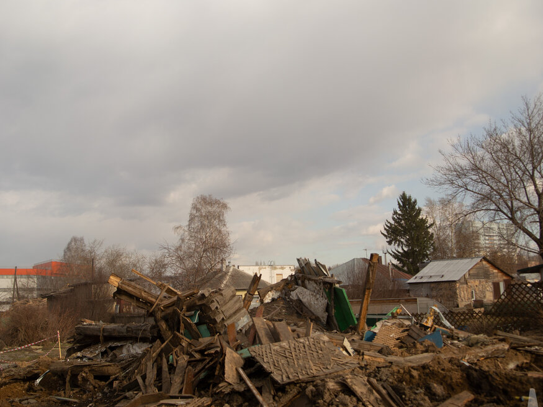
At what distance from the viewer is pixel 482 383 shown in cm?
672

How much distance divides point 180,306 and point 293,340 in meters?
3.58

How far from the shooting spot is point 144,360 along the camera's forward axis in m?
10.1

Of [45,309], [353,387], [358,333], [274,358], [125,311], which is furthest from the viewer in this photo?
[125,311]

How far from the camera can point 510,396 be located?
6378 mm

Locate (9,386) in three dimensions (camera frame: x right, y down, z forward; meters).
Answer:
(-7.02, 4.90, 11.18)

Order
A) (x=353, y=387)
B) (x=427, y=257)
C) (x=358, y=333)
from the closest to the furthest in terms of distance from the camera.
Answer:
(x=353, y=387), (x=358, y=333), (x=427, y=257)

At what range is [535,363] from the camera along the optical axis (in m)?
8.55

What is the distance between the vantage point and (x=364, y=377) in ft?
22.7

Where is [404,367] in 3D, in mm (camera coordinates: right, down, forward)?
(2281, 2831, 7413)

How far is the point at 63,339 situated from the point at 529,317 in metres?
21.5

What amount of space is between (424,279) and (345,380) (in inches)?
1025

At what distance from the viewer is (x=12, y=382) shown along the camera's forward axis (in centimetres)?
1166

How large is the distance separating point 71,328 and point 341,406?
66.6ft

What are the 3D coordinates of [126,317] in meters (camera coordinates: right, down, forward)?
(-7.34, 5.78, 21.26)

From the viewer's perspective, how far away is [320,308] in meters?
13.4

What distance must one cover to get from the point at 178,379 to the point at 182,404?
3.37ft

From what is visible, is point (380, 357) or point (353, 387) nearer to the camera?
point (353, 387)

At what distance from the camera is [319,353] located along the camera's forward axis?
24.9ft

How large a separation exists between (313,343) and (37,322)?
1832 centimetres

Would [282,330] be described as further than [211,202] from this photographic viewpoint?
No

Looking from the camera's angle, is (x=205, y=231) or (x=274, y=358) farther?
(x=205, y=231)

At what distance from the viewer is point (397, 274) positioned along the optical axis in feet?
177
